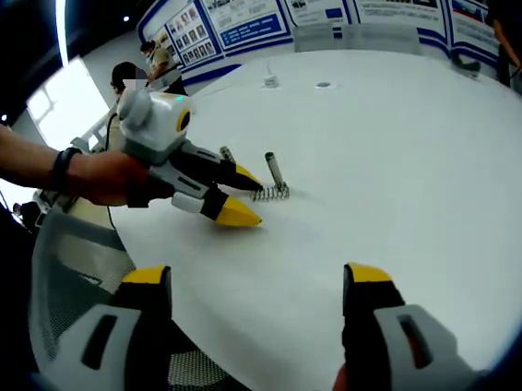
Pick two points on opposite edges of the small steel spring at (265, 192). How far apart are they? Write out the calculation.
True size ≈ 5.4 cm
Edge pixels: (251, 194), (289, 190)
Size in the image = √((289 − 251)² + (194 − 190)²) = 38 px
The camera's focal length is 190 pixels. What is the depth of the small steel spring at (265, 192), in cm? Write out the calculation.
Distance = focal length × true size / size in the image = 190 × 5.4 / 38 = 27.0 cm
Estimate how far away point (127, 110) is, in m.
0.14
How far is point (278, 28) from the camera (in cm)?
184.7
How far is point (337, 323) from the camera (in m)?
0.12
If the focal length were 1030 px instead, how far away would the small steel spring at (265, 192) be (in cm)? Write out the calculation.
Distance = focal length × true size / size in the image = 1030 × 5.4 / 38 = 146.4 cm
